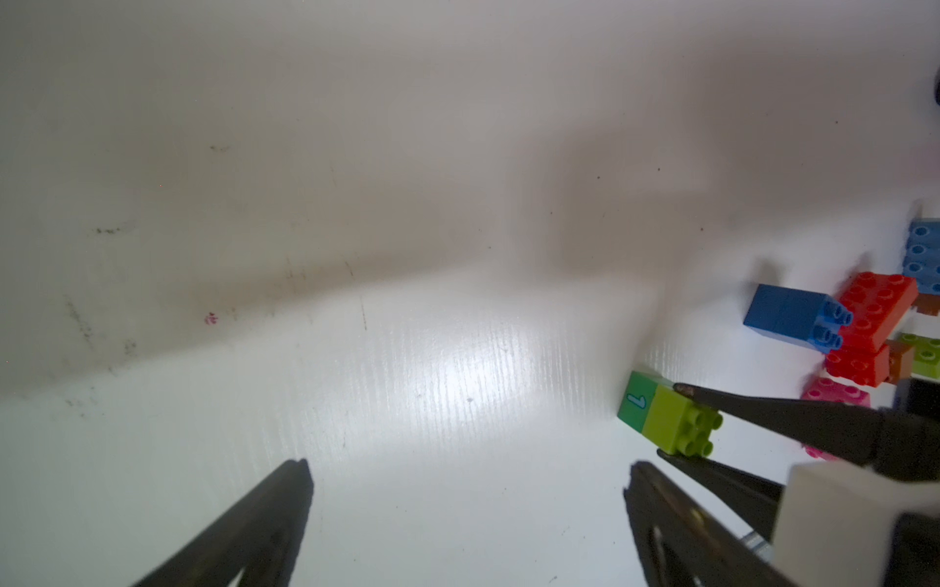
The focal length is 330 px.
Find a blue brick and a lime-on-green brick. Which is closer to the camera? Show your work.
Blue brick: at (798, 316), depth ~ 22.1 cm
Lime-on-green brick: at (680, 424), depth ~ 18.7 cm
Depths: 18.7 < 22.1
Closer: lime-on-green brick
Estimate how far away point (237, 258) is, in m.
0.13
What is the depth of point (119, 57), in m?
0.11
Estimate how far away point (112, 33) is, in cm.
10.7
